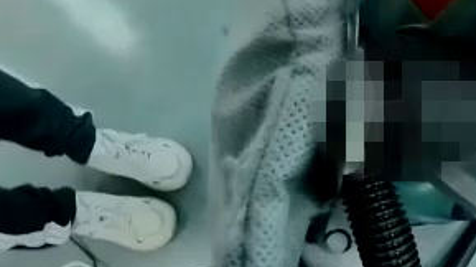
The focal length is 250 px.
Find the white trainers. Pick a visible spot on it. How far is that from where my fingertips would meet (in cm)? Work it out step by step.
Where the fingertips would meet: at (227, 262), depth ≈ 10.7 cm
White trainers: at (144, 160), depth ≈ 44.2 cm
Ahead = object depth - fingertip depth = 44.2 - 10.7 = 33.5 cm
Right of the fingertips ≈ -17.5 cm
Down from the fingertips ≈ -2.4 cm
Distance = √(ahead² + right² + down²) = √(33.5² + (-17.5)² + (-2.4)²) = 37.9 cm
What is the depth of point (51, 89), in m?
0.62
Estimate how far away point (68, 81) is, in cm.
62.0
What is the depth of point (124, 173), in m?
0.44
